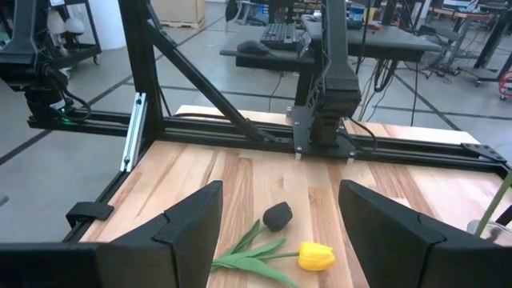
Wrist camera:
does the yellow tulip located at 315,256 fall within 0.11 meters of gripper tips no
How far forward along the approach axis does the dark tulip located at 278,215 sit relative to the gripper's fingertips? Answer in meters. Roughly is fine. Number only. 0.22
